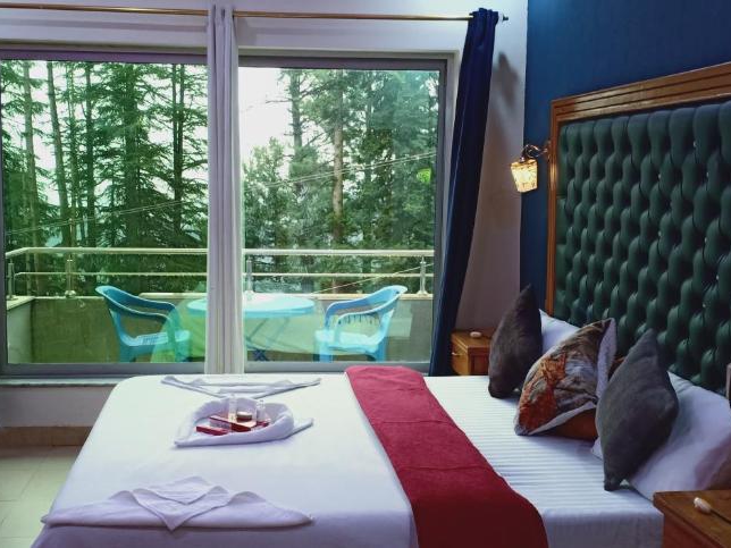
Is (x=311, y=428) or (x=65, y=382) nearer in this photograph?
(x=311, y=428)

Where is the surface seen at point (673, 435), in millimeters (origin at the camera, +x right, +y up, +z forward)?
(897, -470, 2551)

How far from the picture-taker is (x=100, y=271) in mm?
4597

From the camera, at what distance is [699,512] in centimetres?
216

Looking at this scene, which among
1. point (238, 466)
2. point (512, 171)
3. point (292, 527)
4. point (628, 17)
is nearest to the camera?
point (292, 527)

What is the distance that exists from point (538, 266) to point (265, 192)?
150cm

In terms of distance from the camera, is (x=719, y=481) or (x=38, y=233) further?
(x=38, y=233)

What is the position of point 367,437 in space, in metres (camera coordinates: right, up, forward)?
(0.00, -0.55, 2.91)

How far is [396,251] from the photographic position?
188 inches

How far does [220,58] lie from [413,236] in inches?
56.1

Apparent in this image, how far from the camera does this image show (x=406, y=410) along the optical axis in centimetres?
318

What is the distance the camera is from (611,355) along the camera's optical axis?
124 inches

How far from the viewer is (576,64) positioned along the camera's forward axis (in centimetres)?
390

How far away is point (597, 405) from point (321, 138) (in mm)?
2364

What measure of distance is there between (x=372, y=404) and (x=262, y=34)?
6.97ft

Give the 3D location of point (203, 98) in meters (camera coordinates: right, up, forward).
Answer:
(-0.86, 0.94, 4.53)

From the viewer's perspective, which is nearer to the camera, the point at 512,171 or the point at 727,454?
the point at 727,454

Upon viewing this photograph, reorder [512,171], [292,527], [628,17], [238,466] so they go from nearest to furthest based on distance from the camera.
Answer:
[292,527] → [238,466] → [628,17] → [512,171]

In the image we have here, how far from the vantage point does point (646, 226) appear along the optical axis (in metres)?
3.15

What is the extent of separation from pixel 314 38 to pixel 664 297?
7.59 ft

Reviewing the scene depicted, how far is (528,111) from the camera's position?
14.9ft

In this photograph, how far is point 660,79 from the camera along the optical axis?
3033mm

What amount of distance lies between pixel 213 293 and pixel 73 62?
1.43 m
